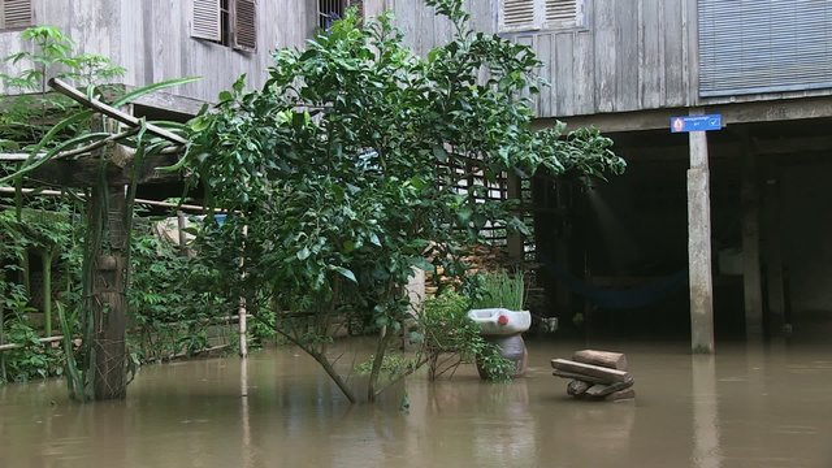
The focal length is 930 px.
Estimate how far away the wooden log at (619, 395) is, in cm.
767.2
